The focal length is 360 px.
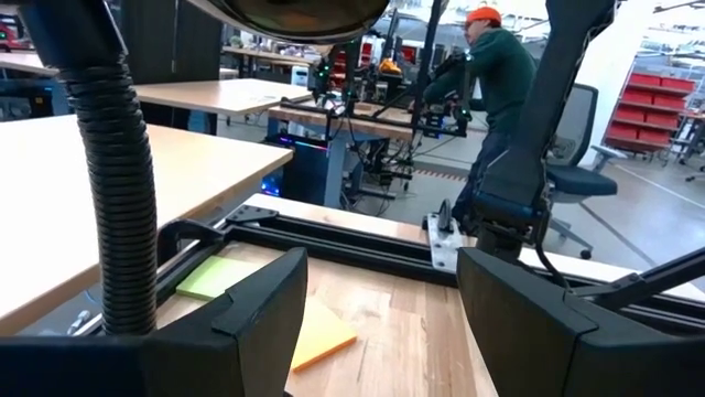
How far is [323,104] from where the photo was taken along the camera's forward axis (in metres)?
2.133

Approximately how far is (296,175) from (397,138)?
74.0cm

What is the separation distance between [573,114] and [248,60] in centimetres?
333.9

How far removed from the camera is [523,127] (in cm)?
41.9

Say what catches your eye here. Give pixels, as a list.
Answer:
- person [497,76]

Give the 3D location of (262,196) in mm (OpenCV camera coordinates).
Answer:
(-169, -8, 655)

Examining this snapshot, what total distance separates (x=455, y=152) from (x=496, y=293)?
4.148 m

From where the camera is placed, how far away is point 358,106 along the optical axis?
2.130 metres

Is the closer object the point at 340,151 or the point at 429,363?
the point at 429,363

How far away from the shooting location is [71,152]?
802mm

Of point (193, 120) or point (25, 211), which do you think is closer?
point (25, 211)

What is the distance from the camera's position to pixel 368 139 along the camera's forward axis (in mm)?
1917

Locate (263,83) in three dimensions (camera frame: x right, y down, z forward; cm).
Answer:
(-74.6, -96.8, 292.1)

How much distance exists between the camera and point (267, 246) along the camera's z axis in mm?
496

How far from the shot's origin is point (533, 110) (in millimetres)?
412

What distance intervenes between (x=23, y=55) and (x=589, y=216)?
444.9 centimetres

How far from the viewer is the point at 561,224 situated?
2752 millimetres

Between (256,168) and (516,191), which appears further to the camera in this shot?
(256,168)
